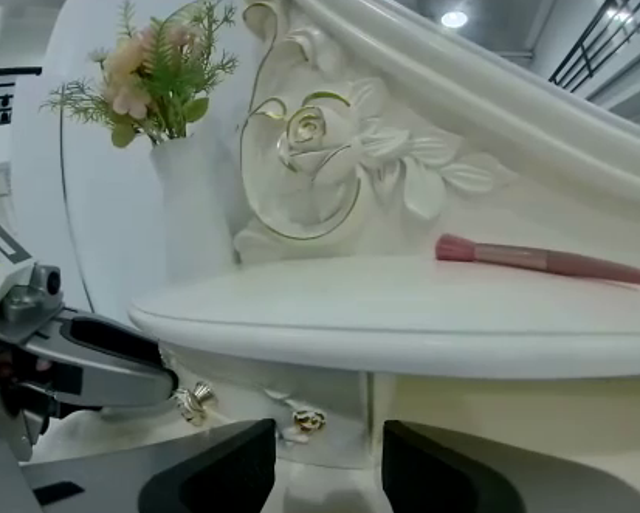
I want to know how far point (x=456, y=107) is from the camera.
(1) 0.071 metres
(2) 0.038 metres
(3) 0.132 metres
3
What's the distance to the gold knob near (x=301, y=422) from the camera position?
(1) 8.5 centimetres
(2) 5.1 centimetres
1
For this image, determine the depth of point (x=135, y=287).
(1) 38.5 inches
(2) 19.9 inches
2
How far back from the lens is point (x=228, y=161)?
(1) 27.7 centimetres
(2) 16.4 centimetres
1
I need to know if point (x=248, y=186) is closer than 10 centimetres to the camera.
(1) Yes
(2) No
2
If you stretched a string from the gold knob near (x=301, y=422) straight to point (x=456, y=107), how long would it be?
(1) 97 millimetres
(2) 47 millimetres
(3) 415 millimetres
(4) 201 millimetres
4
